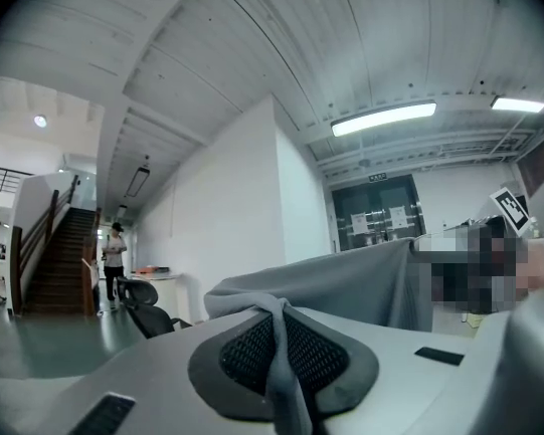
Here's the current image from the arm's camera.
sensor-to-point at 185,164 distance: 2.32 m
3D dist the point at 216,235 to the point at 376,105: 2.48 m
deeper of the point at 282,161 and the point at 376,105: the point at 376,105
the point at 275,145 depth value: 1.27 m
